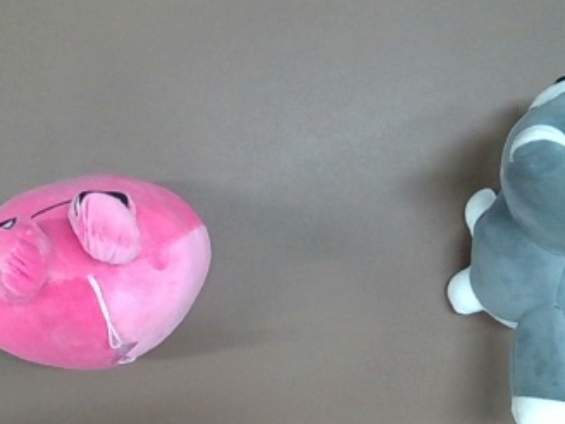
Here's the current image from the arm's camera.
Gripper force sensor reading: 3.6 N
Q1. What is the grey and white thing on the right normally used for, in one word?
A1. Cuddling

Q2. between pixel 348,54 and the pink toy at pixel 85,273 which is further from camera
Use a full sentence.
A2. Comparing the pink toy at pixel 85,273 and pixel 348,54, the more distant object is pixel 348,54.

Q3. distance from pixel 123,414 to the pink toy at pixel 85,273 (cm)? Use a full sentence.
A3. The estimated distance from the pink toy at pixel 85,273 to pixel 123,414 is 20.8 cm.

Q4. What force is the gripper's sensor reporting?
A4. 3.6 N

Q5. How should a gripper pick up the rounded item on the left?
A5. Grip it gently around its body, since it looks soft and could be squashed.

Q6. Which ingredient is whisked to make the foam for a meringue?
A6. Egg whites

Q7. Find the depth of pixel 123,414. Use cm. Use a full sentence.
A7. Judging by eye, pixel 123,414 is 58.4 cm from the camera.

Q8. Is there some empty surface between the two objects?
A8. Yes, there is bare surface between them.

